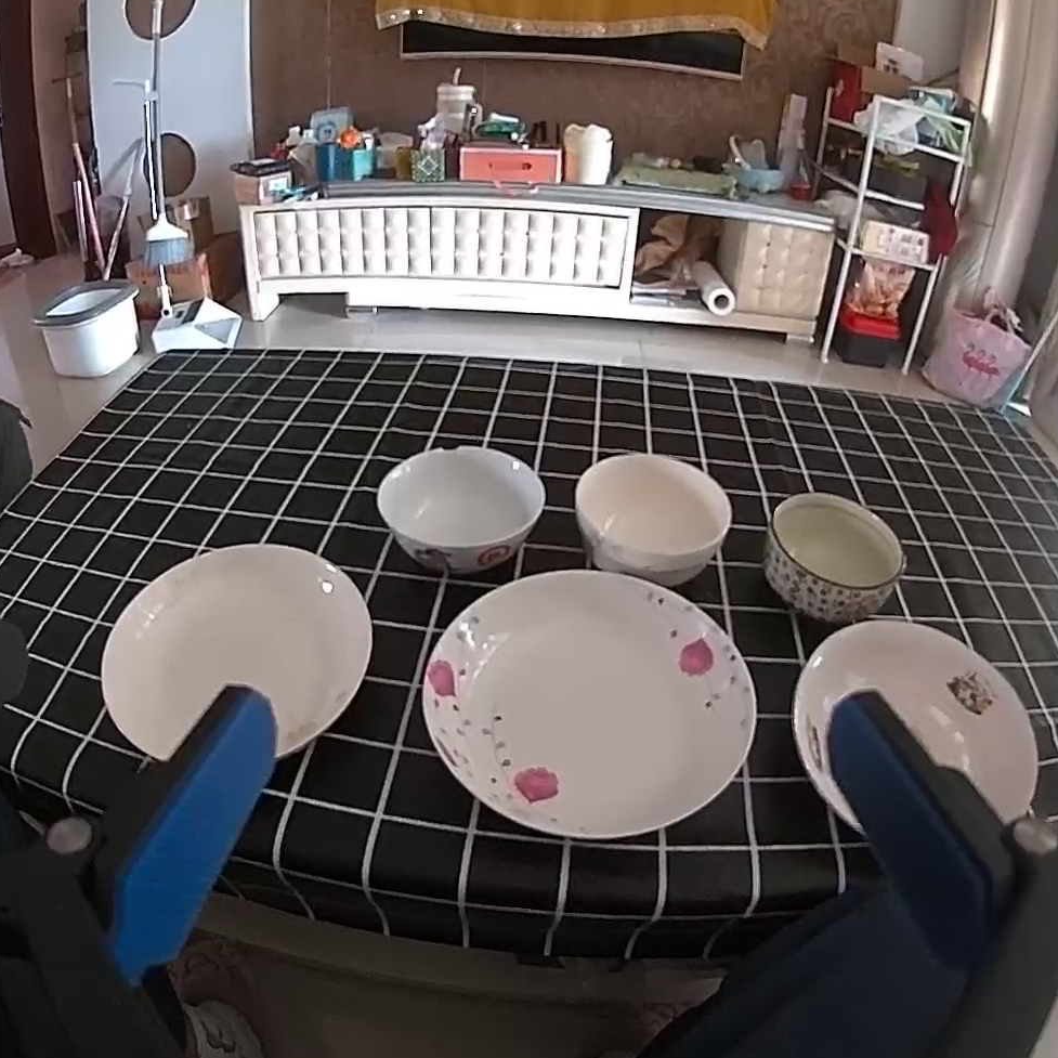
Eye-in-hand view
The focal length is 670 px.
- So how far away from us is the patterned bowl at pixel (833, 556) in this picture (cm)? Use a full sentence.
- The estimated depth of the patterned bowl at pixel (833, 556) from the camera is 42.9 cm.
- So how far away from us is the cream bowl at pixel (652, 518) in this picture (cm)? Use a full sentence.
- The estimated depth of the cream bowl at pixel (652, 518) from the camera is 46.7 cm.
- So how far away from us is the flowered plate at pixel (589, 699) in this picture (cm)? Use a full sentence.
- The estimated depth of the flowered plate at pixel (589, 699) from the camera is 36.7 cm.
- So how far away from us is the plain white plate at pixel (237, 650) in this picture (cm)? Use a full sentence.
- The estimated depth of the plain white plate at pixel (237, 650) from the camera is 37.1 cm.
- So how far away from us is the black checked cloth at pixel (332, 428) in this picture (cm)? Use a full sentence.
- The estimated depth of the black checked cloth at pixel (332, 428) from the camera is 58.6 cm.
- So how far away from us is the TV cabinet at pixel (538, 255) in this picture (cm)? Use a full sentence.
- The estimated depth of the TV cabinet at pixel (538, 255) from the camera is 167.6 cm.
